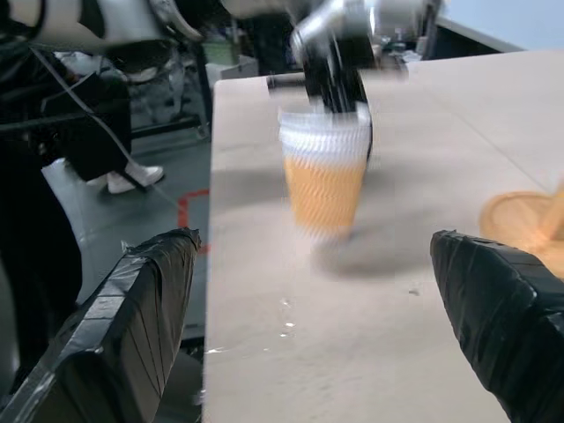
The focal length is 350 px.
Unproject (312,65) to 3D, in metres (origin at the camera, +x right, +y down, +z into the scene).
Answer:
(0.026, -0.109, 0.260)

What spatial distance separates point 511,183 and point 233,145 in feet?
1.142

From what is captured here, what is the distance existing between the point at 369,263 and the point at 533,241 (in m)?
0.154

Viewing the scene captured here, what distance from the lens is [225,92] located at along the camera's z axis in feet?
2.079

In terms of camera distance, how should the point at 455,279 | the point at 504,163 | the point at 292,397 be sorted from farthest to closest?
the point at 504,163 → the point at 292,397 → the point at 455,279

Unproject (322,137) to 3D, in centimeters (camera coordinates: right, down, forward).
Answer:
(3.1, -5.2, 24.1)

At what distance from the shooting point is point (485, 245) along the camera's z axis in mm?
77

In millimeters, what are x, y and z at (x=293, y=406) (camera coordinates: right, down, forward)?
(10, 128, 227)

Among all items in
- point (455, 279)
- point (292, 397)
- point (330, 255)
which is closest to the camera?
point (455, 279)

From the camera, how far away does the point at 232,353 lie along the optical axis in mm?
258

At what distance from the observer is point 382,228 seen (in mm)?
344

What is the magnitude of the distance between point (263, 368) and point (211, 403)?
41 mm

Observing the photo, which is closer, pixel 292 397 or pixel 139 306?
pixel 139 306

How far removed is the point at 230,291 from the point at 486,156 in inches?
14.21

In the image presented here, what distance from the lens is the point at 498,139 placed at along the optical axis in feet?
1.525

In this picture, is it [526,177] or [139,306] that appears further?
[526,177]

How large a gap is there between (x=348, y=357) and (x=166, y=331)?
0.207 m

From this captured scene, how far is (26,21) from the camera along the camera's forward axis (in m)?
0.265

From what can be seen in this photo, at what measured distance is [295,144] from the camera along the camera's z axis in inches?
9.95

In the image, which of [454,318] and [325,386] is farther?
[325,386]

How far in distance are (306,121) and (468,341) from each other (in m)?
0.191

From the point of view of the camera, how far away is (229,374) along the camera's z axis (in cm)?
24.6

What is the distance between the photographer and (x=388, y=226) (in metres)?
0.345
